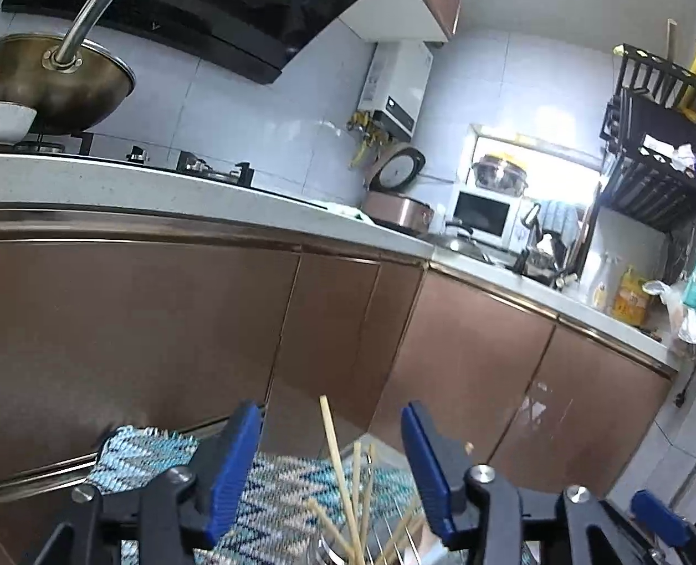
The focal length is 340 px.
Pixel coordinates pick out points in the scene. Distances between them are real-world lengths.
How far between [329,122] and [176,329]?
1.16 m

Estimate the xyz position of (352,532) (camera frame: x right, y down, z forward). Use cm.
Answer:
(0.6, 19.2, 21.2)

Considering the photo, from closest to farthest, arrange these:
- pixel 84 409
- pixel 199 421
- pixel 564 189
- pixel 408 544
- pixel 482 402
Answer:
1. pixel 408 544
2. pixel 84 409
3. pixel 199 421
4. pixel 482 402
5. pixel 564 189

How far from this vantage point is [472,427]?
966 millimetres

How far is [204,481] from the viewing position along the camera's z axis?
0.07m

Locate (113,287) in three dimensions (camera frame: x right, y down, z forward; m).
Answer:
(-0.260, -0.002, 0.314)

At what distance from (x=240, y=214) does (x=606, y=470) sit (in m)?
1.19

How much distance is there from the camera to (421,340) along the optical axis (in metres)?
1.07

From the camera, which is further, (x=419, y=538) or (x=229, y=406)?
(x=229, y=406)

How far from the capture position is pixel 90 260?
282mm

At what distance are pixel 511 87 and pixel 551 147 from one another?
0.38m

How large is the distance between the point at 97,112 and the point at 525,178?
5.343 ft

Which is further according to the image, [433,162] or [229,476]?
[433,162]

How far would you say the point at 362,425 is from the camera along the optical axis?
111.7 cm

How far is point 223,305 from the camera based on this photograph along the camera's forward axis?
1.524 ft

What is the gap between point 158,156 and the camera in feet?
2.63

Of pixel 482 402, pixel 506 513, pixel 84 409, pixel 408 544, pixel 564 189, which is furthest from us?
pixel 564 189

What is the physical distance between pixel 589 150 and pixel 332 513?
1.74 metres

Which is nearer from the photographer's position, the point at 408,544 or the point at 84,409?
the point at 408,544

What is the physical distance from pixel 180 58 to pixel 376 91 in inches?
33.73

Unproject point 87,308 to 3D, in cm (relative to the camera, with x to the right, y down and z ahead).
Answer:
(-28.4, 2.0, 29.2)

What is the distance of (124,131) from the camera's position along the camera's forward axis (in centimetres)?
69.2

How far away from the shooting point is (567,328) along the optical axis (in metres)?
0.83
